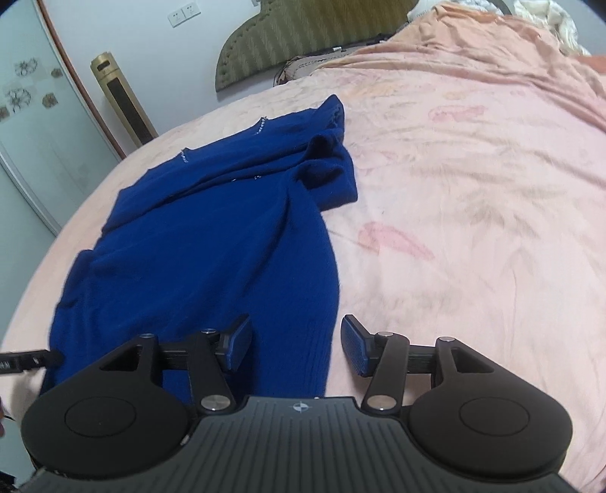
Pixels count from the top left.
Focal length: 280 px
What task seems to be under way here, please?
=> Folding a garment
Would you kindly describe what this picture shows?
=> A black two-fingered gripper is in front of a partly folded blue garment lying on a bed with a pale pink cover, with a padded headboard and a tall gold-coloured appliance behind.
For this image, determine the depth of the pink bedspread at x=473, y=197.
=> About 187mm.
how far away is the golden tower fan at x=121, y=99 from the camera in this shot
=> About 1048mm.
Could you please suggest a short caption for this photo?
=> Blue garment on a bed
